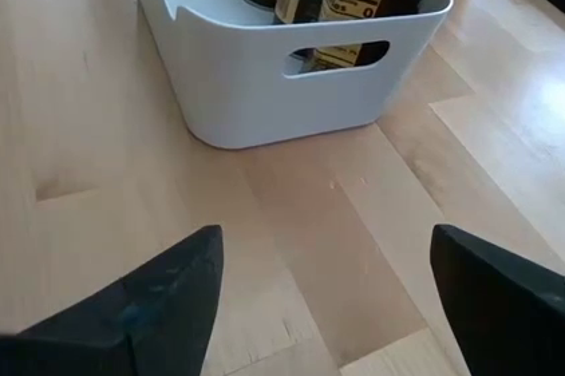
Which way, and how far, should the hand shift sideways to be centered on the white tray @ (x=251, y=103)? Just about 3.1 cm left.
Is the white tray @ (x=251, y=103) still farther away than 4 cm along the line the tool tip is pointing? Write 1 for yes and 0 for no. 1
